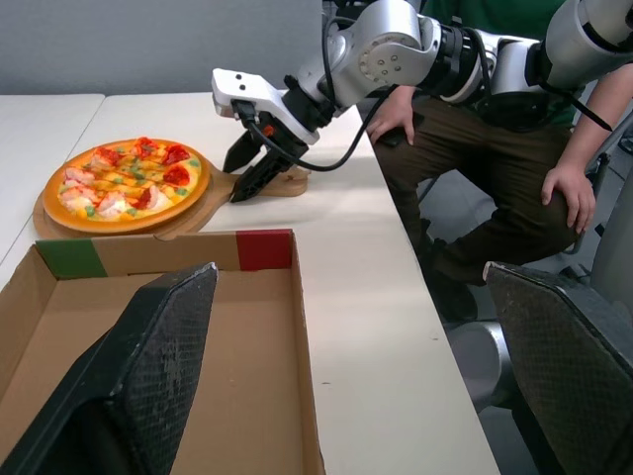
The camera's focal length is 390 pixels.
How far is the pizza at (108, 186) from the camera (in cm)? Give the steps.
Physical span ≈ 16.3 cm
Opposite edges: (45, 193), (208, 177)
Span in the image = √((208 - 45)² + (193 - 177)²) = 164 px
Distance = focal length × physical span / span in the image = 390 × 16.3 / 164 = 38.8 cm
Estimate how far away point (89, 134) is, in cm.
53.6
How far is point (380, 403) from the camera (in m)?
0.275
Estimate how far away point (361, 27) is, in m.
0.332
